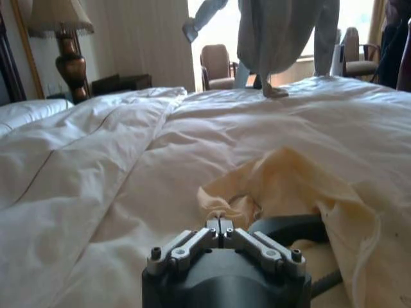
For this photo, is point (341, 56) or the clothes near (289, 186) closer to the camera? The clothes near (289, 186).
Is point (339, 163) or point (272, 18) the nearer one? Point (339, 163).
Which is farther from the spot the photo was taken from, point (300, 32) or point (324, 182)? Point (300, 32).
Is distance camera to point (114, 14) smaller than 670 centimetres? Yep.
how far away is point (249, 61) from the camera in this shot Approximately 114.1 centimetres.
